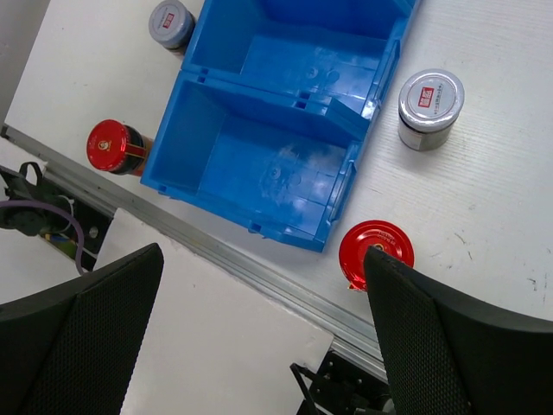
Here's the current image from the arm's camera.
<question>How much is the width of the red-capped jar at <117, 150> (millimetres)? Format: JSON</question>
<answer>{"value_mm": 76}</answer>
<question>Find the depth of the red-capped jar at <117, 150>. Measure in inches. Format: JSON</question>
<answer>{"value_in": 16.3}</answer>
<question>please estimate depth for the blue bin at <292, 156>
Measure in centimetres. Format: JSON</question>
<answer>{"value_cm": 47.8}</answer>
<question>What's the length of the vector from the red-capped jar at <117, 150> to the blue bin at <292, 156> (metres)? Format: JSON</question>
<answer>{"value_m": 0.227}</answer>
